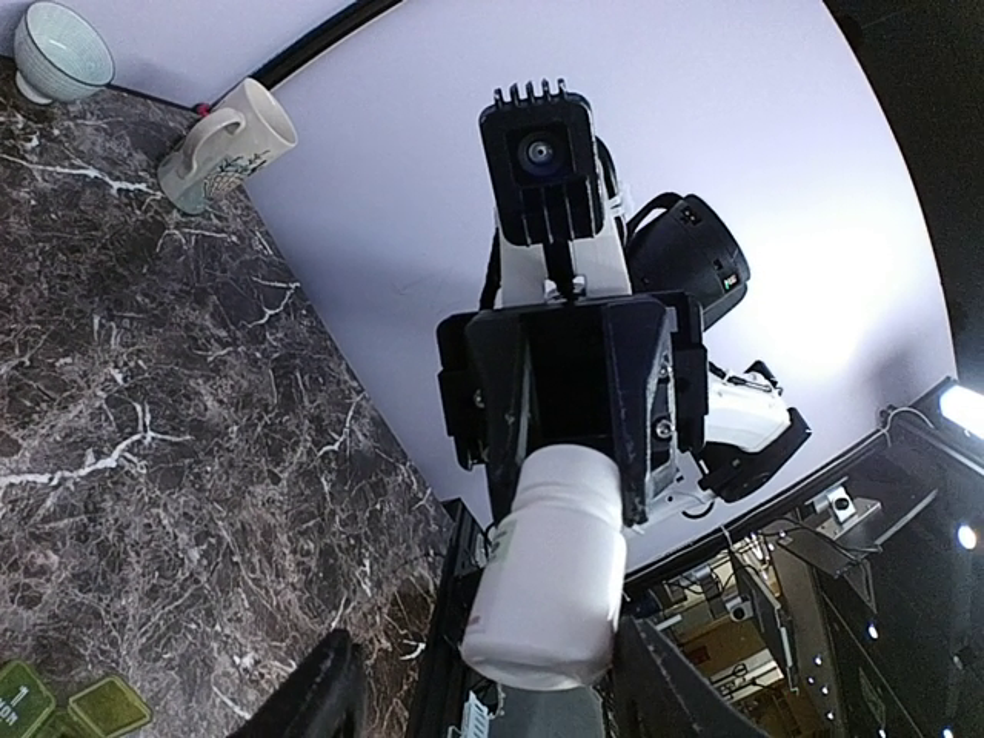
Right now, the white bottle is 1.7 centimeters from the gripper tips.
